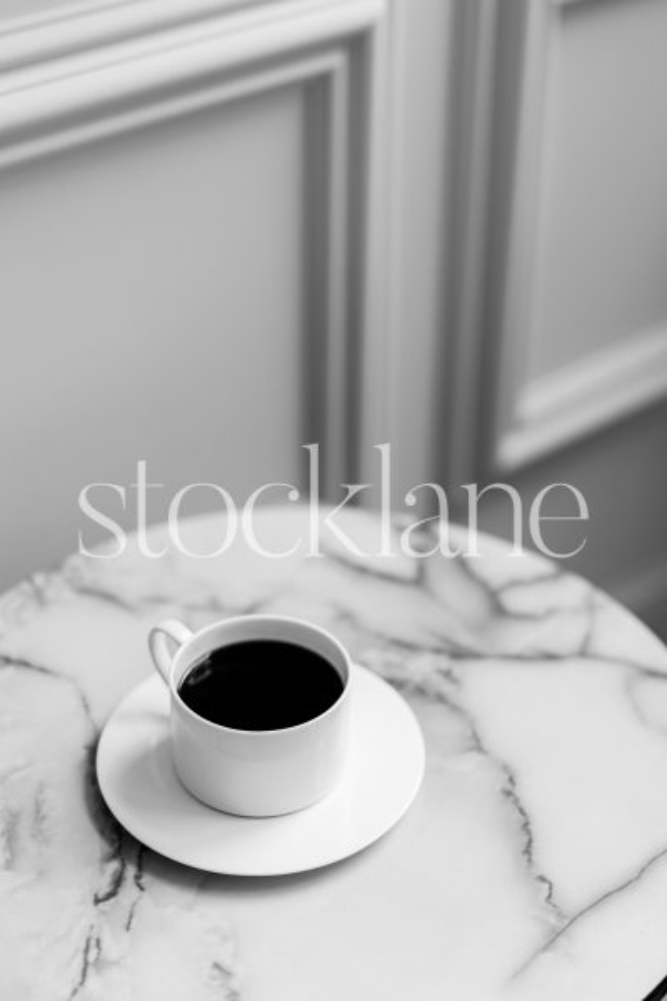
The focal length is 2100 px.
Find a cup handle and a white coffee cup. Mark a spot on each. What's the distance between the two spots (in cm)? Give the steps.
Cup handle: pixel (162, 644), depth ~ 98.4 cm
White coffee cup: pixel (252, 751), depth ~ 91.6 cm
Offset across the image ~ 6.1 cm
Depth offset = 98.4 - 91.6 = 6.8 cm
Straight-line distance = sqrt(offset across the image**2 + depth offset**2) = sqrt(6.1**2 + 6.8**2) = 9.1 cm
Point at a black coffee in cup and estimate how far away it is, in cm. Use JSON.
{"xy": [260, 684], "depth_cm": 95.3}
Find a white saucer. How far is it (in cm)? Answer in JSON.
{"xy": [267, 836], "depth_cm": 92.8}
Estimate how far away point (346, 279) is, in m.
1.29
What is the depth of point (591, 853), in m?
0.94
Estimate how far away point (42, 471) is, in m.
1.21
